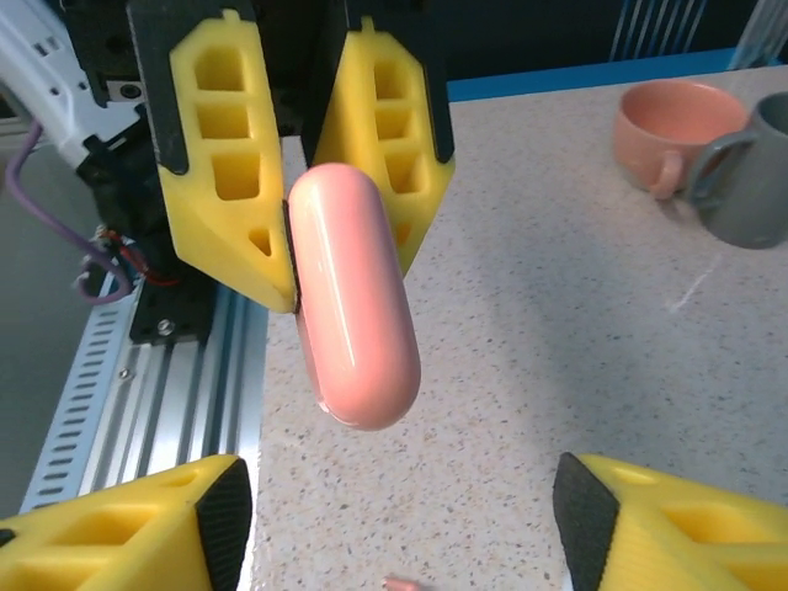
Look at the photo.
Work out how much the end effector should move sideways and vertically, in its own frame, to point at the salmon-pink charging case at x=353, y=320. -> Left: 0.4 in and up: 1.1 in.
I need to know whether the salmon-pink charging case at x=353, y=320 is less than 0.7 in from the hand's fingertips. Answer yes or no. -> No.
